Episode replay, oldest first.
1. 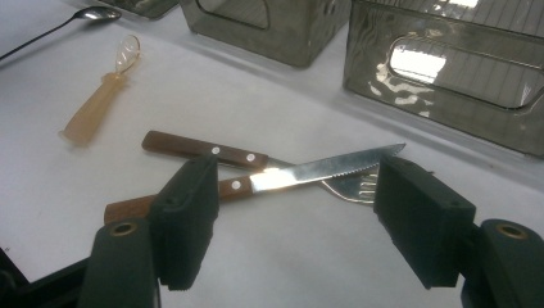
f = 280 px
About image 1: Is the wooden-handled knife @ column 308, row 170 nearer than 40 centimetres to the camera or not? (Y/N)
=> Y
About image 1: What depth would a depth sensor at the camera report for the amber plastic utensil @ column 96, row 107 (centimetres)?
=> 23.9 centimetres
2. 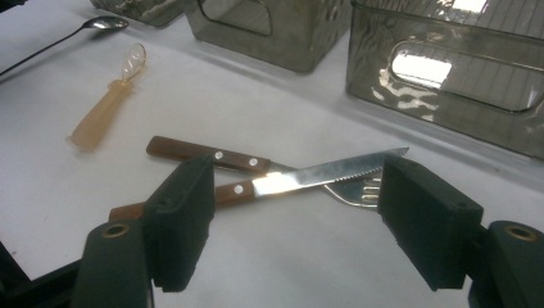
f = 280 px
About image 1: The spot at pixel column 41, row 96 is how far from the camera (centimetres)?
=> 26.9 centimetres
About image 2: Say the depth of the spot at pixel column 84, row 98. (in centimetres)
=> 27.4 centimetres
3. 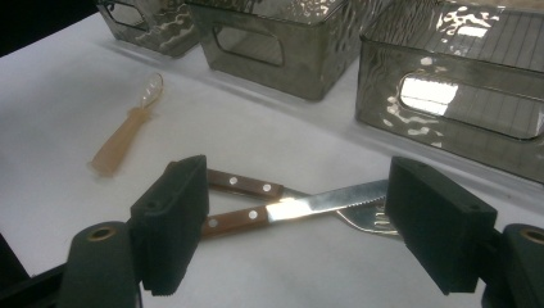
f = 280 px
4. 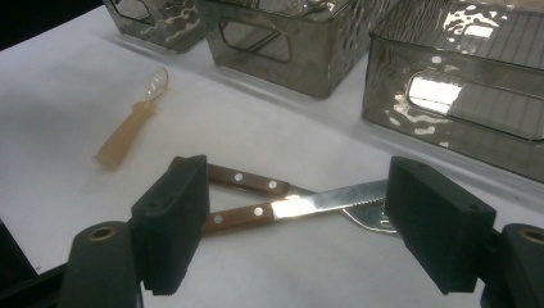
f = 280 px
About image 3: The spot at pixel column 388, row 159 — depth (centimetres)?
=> 21.5 centimetres
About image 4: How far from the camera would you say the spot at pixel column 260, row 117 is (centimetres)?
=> 26.1 centimetres
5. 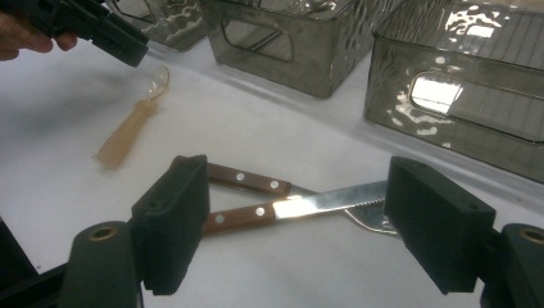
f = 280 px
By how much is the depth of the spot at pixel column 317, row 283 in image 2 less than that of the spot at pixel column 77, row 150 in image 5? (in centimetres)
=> 10.5 centimetres
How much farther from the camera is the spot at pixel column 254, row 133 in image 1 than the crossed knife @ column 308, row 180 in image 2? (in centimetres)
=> 3.3 centimetres
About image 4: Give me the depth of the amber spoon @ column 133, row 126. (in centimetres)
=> 26.2 centimetres
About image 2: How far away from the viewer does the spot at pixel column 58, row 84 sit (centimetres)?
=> 29.3 centimetres
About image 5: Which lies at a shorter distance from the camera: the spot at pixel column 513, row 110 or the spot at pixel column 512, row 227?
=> the spot at pixel column 512, row 227
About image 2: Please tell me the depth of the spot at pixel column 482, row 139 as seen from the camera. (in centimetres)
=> 19.1 centimetres
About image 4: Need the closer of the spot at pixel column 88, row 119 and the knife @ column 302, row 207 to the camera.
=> the knife @ column 302, row 207
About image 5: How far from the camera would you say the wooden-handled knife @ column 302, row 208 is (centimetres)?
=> 18.7 centimetres
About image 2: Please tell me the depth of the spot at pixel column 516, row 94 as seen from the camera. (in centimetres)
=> 15.8 centimetres
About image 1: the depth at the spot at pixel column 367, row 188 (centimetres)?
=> 18.2 centimetres
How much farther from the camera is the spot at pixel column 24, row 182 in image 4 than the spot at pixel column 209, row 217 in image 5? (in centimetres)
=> 5.7 centimetres
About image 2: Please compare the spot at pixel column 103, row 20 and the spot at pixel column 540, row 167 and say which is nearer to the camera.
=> the spot at pixel column 540, row 167
